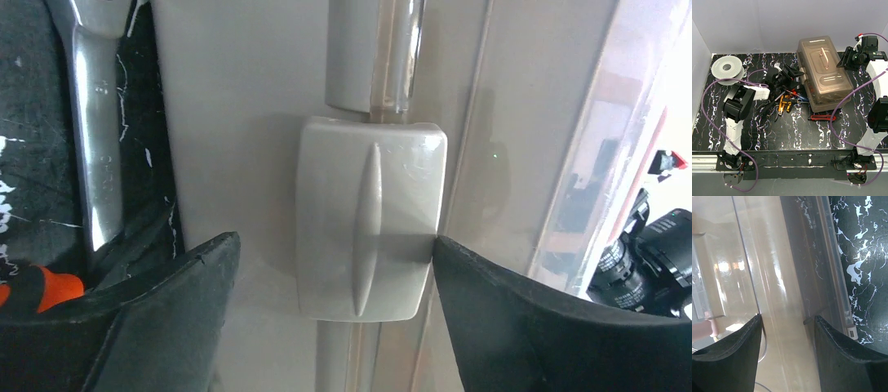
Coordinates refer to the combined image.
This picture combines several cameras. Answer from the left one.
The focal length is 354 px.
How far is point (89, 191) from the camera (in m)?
0.142
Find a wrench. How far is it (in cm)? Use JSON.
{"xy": [98, 123], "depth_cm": 13.9}
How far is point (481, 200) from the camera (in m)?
0.173
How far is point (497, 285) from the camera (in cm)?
8.9
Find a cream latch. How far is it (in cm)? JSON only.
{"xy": [369, 219], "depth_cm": 13.5}
